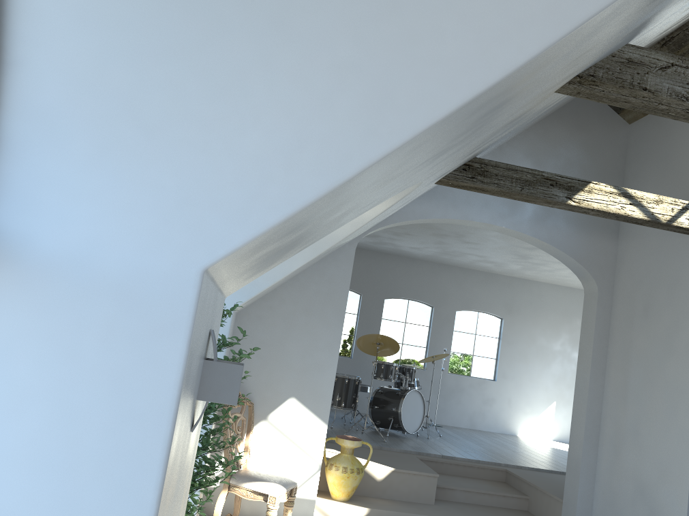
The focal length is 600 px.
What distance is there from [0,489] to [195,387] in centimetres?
60

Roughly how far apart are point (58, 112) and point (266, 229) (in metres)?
0.51

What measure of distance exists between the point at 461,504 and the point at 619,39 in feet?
18.4

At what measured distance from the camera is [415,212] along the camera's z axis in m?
6.04

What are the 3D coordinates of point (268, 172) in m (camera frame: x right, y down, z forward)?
(-0.17, -0.19, 1.37)

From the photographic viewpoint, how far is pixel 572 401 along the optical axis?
454 inches

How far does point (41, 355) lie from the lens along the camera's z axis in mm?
1281

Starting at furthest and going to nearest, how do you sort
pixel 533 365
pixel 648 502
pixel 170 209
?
1. pixel 533 365
2. pixel 648 502
3. pixel 170 209

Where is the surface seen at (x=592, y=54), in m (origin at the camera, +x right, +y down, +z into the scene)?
(0.91, -0.75, 2.22)

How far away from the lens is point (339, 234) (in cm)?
443

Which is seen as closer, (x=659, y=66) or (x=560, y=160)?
(x=659, y=66)

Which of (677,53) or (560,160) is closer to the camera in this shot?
(677,53)

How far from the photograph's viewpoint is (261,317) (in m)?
5.68

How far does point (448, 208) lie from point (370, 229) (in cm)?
83

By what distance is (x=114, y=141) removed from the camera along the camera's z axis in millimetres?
1328

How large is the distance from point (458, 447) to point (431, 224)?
3.16 meters

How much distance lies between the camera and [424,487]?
21.2 feet

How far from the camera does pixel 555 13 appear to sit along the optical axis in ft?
4.25

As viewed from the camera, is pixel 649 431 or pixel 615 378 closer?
pixel 649 431

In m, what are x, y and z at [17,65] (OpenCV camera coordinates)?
(-0.69, -0.41, 1.28)

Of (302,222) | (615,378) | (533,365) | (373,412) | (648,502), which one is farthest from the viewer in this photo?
(533,365)

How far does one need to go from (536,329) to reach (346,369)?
3754 millimetres

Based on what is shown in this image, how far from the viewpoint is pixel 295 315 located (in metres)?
5.73
